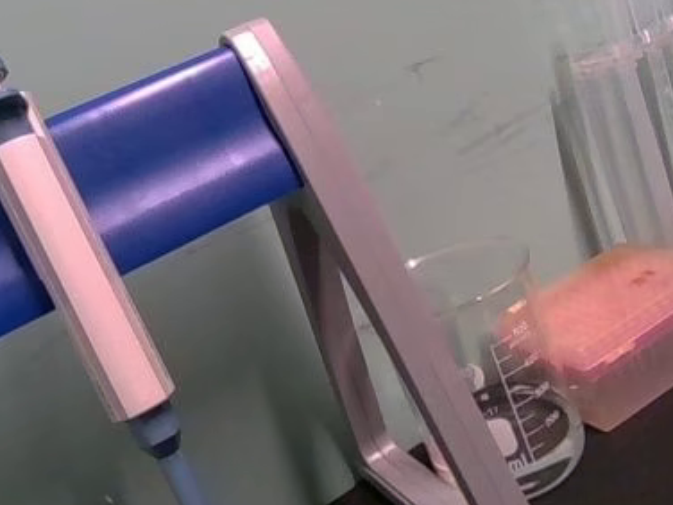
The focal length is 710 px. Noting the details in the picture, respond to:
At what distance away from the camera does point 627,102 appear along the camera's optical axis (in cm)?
51.0

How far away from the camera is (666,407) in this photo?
405mm

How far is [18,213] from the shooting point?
23.7 cm

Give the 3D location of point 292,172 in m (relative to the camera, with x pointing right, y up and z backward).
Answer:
(-0.018, 0.033, -0.287)

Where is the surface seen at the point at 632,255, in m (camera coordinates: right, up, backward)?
(0.195, -0.001, -0.470)

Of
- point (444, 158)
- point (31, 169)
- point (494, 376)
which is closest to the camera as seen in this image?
point (31, 169)

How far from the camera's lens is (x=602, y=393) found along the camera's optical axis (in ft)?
1.30

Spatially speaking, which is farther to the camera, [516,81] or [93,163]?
[516,81]

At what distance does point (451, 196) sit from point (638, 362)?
162 mm

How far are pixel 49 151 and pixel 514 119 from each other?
35.7cm

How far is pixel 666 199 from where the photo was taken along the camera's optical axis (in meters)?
0.52

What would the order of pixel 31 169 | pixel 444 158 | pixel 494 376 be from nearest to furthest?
pixel 31 169, pixel 494 376, pixel 444 158

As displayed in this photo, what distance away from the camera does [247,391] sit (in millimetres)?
447

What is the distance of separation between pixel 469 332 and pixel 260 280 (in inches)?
5.61

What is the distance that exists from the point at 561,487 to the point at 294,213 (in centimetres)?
20.1

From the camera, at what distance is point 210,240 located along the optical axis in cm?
42.4

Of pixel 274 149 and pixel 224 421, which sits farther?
pixel 224 421

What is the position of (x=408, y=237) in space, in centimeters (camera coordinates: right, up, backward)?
(4.9, 1.1, -48.0)

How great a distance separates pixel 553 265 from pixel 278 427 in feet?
0.78

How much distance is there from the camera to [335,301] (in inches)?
15.25

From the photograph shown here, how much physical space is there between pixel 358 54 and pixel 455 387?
0.24m

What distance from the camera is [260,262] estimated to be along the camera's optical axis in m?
0.44

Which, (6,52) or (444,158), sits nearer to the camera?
(6,52)
